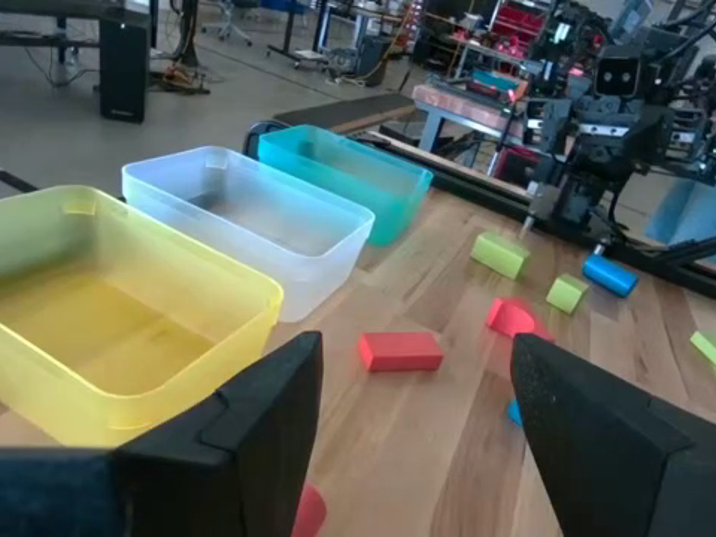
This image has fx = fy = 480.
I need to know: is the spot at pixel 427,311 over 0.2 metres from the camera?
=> Yes.
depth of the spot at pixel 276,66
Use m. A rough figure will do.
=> About 4.65 metres.
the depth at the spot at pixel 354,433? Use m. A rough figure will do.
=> About 0.30 metres.
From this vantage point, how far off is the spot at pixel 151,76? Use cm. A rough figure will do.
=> About 373 centimetres.
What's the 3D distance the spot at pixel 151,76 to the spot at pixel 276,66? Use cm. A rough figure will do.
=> About 130 centimetres.
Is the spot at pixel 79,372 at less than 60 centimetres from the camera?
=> Yes.
